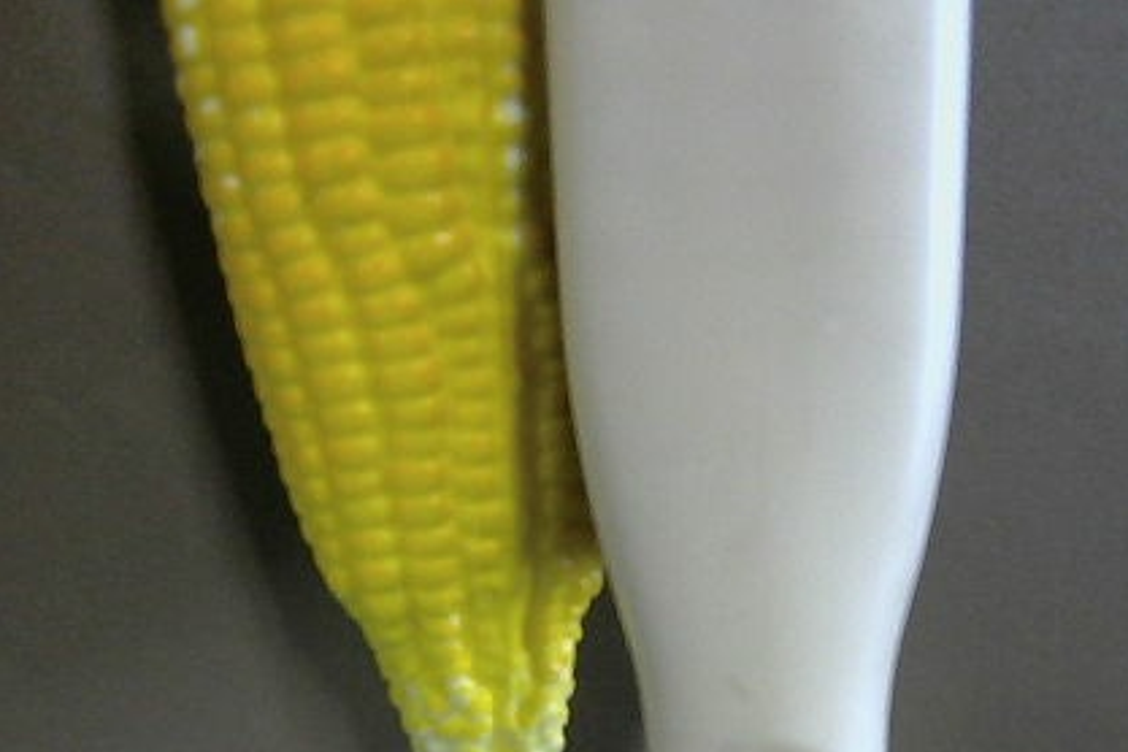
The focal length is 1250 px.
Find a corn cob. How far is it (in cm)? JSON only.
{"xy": [358, 52], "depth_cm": 12.2}
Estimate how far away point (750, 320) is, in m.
0.12
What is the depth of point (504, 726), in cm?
14.3
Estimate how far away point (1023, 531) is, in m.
0.19
